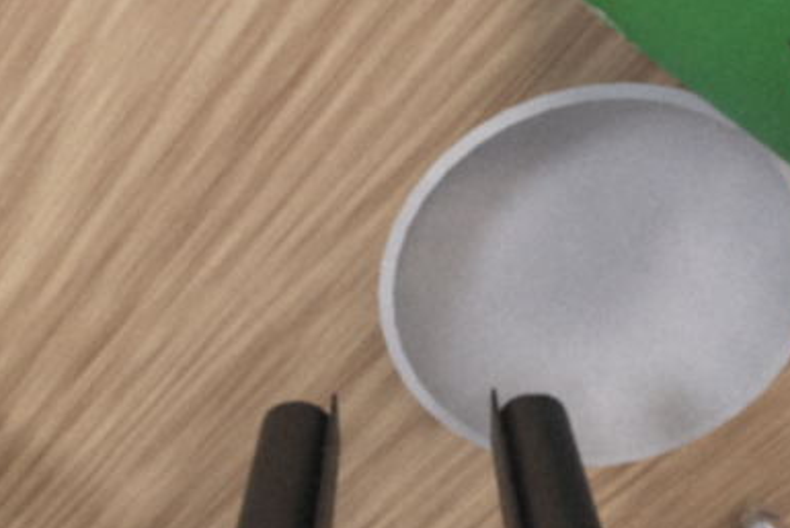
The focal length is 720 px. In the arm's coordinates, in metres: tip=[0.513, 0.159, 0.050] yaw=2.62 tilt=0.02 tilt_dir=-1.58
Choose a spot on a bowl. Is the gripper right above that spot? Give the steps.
Bowl: at (602, 270)
Spot straight below the gripper: (412, 273)
Offset right in the image ≈ 0.048 m
Offset up in the image ≈ -0.007 m
Image right, in the arm's axes = (cos(yaw), sin(yaw)) = (cos(2.62), sin(2.62)) = (-0.867, 0.498)
Image up, in the arm's axes = (-sin(yaw), cos(yaw)) = (-0.498, -0.867)
Move = offset right × image right + offset up × image up = 0.048 × (-0.867, 0.498) + (-0.007) × (-0.498, -0.867) = (-0.038, 0.030) m
Goal = tip + move = (0.513, 0.159) + (-0.038, 0.030) = (0.475, 0.189) m
Length of the move = √((-0.038)² + 0.030²) = 0.048 m
Lined up (within 0.02 m)? 0.048 ≥ 0.02, so no
